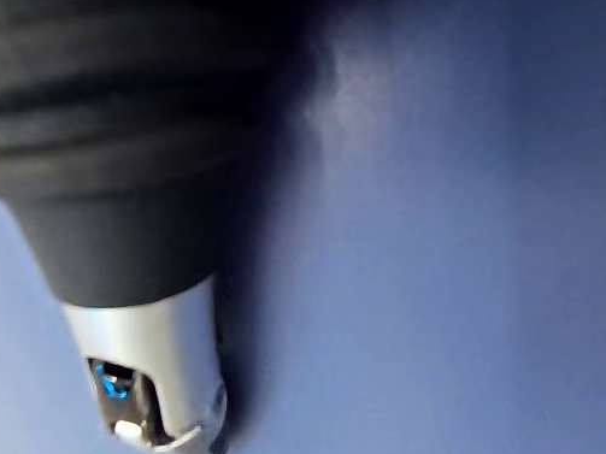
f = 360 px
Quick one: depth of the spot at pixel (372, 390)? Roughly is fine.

12 cm

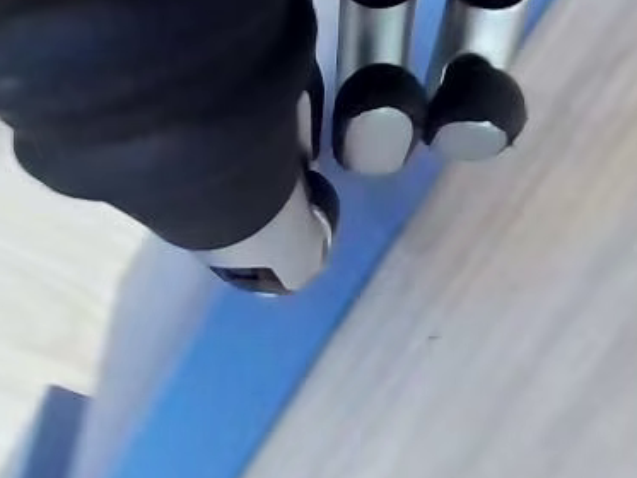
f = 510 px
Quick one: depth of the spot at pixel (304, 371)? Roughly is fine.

19 cm

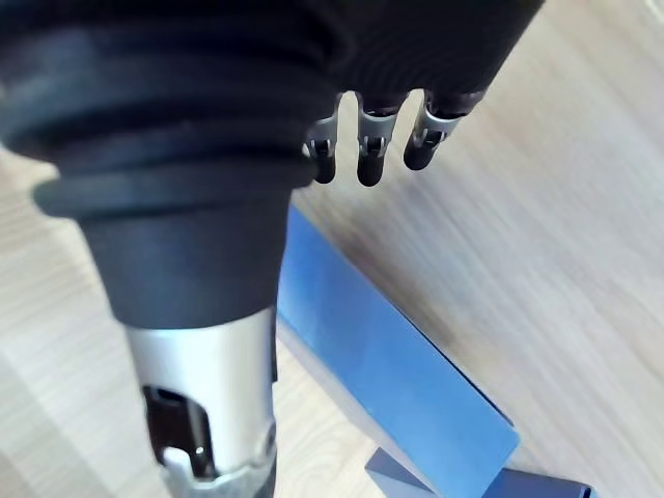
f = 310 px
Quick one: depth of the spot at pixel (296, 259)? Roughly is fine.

14 cm

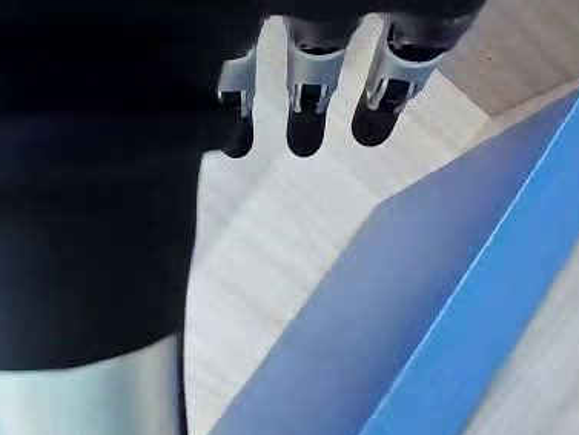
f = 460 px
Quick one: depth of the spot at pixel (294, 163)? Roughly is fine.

46 cm

